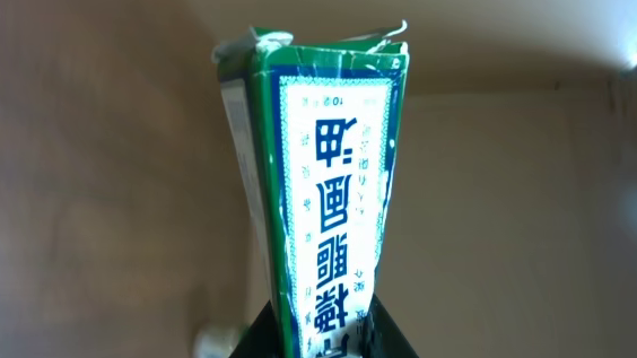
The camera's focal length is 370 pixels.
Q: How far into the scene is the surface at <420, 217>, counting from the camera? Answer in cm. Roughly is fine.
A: around 74 cm
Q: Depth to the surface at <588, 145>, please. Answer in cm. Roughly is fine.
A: around 71 cm
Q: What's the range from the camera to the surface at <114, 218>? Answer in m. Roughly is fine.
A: around 0.37 m
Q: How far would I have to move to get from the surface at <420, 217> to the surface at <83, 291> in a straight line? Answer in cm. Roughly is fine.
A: around 59 cm
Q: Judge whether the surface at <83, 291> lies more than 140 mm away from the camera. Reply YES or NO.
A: YES
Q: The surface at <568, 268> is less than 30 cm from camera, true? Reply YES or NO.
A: NO
